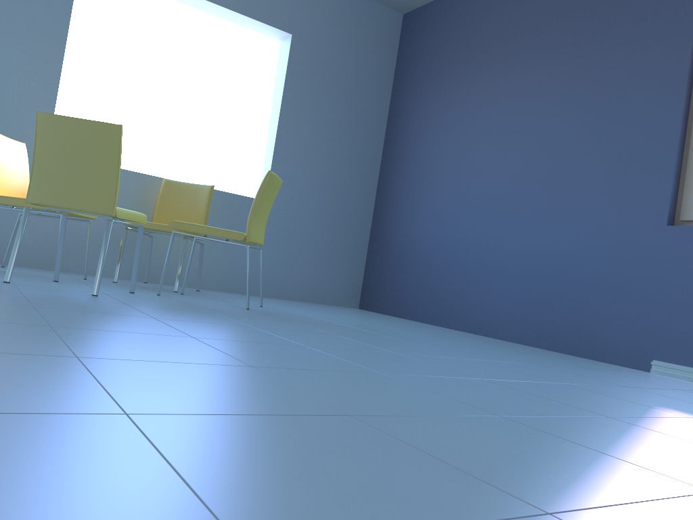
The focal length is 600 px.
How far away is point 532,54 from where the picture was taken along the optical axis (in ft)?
12.4

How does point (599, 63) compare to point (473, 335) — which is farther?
point (473, 335)

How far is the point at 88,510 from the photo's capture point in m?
0.48

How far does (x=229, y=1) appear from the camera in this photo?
4.23 meters

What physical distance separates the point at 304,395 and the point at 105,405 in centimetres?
37

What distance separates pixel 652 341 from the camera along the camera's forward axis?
288cm

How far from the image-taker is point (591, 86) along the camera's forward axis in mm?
3386

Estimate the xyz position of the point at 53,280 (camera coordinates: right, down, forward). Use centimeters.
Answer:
(-142, 10, 290)

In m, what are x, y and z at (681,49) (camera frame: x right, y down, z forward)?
(1.66, -1.04, 2.97)

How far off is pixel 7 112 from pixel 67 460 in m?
3.58

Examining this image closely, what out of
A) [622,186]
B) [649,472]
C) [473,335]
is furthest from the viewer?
[473,335]

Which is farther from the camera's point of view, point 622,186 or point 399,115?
point 399,115

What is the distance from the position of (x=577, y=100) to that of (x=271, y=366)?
2.83 metres

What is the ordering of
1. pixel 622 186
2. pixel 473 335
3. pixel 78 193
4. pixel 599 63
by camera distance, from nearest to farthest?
pixel 78 193, pixel 622 186, pixel 599 63, pixel 473 335

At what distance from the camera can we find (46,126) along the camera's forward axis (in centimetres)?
241

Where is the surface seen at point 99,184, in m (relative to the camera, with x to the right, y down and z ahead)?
(-1.01, -0.31, 2.45)

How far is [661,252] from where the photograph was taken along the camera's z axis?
2.91m

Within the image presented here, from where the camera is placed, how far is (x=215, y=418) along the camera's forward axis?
0.82 m

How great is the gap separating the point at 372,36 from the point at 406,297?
2.15 m

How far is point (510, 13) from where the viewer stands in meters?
4.00

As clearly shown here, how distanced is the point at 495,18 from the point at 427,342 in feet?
8.47

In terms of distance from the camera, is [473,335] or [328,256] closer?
[473,335]

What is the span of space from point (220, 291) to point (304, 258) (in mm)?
718
